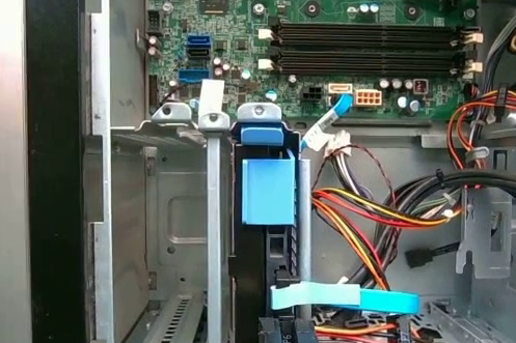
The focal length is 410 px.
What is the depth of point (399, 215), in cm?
25.4
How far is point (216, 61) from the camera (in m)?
0.287
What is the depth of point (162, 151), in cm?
31.0
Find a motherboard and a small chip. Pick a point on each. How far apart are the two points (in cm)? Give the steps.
Motherboard: at (296, 12), depth ≈ 29.8 cm
Small chip: at (215, 1), depth ≈ 29.5 cm
Difference across the image ≈ 5.9 cm
Depth difference = 29.8 - 29.5 = 0.3 cm
Straight-line distance = √(difference across the image² + depth difference²) = √(5.9² + 0.3²) = 5.9 cm
